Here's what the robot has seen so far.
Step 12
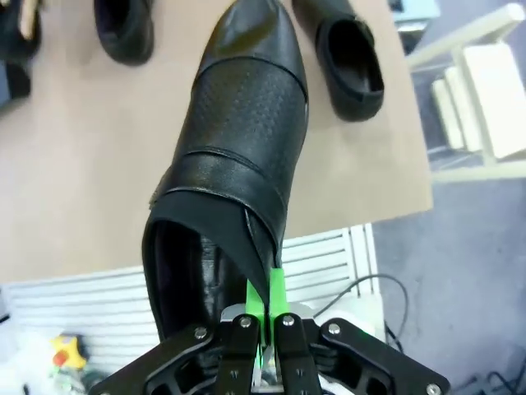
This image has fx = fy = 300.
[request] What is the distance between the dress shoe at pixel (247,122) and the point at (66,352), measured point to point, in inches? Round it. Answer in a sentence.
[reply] distance from the dress shoe at pixel (247,122) to the point at (66,352) is roughly 31 inches
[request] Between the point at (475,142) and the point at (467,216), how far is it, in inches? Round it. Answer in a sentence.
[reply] The point at (475,142) lies at a distance from the point at (467,216) of about 25 inches.
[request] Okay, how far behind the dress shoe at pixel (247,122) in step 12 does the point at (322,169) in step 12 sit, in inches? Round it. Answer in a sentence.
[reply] The additional distance from the camera to the point at (322,169) in step 12, beyond the dress shoe at pixel (247,122) in step 12, is 11 inches.
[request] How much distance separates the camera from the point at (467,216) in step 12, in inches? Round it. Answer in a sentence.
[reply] The estimated depth of the point at (467,216) in step 12 from the camera is 51 inches.
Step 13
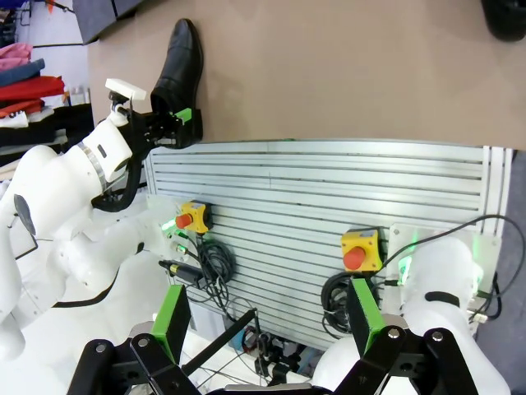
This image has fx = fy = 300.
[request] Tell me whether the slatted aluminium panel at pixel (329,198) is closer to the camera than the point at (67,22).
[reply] Yes
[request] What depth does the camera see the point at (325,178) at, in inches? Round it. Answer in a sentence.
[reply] The point at (325,178) lies at roughly 25 inches from the camera.
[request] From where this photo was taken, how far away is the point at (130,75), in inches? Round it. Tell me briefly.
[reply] The depth of the point at (130,75) is 28 inches.
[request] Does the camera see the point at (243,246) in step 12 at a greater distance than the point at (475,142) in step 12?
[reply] No
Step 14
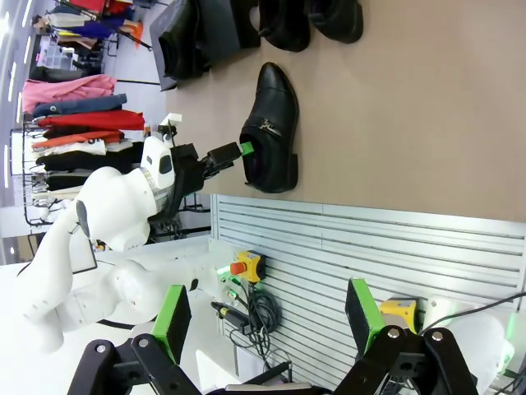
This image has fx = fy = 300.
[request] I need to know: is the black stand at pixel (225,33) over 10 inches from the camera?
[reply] Yes
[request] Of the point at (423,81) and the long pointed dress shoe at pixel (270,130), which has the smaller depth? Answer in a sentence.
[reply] Of the point at (423,81) and the long pointed dress shoe at pixel (270,130), the one in front from the camera's view is the point at (423,81).
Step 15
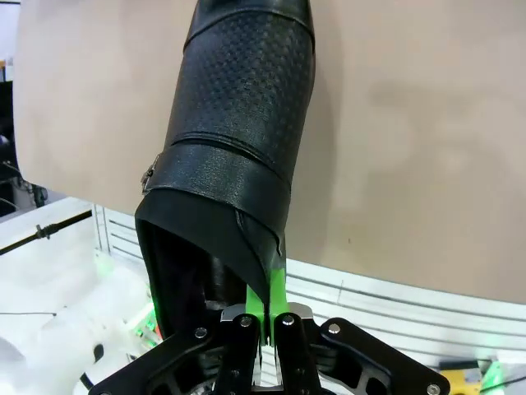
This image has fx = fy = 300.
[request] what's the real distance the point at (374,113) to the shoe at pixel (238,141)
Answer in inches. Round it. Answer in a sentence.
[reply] The shoe at pixel (238,141) lies at a distance from the point at (374,113) of about 5 inches.
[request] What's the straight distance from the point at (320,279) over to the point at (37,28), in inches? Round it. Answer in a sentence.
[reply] The point at (37,28) lies at a distance from the point at (320,279) of about 24 inches.
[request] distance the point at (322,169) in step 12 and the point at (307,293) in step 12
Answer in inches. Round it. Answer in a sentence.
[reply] As the crow flies, the point at (322,169) in step 12 to the point at (307,293) in step 12 is 11 inches.
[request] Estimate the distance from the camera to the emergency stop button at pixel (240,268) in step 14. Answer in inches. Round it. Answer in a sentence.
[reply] From the lens, the emergency stop button at pixel (240,268) in step 14 is about 35 inches away.
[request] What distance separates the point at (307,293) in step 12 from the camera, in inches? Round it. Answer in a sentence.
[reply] Seen from the camera, the point at (307,293) in step 12 lies at a depth of 23 inches.
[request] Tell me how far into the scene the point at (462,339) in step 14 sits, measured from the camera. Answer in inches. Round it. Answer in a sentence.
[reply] The point at (462,339) in step 14 appears at a camera distance of 17 inches.
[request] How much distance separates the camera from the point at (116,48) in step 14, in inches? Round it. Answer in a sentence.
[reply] The point at (116,48) in step 14 appears at a camera distance of 189 inches.
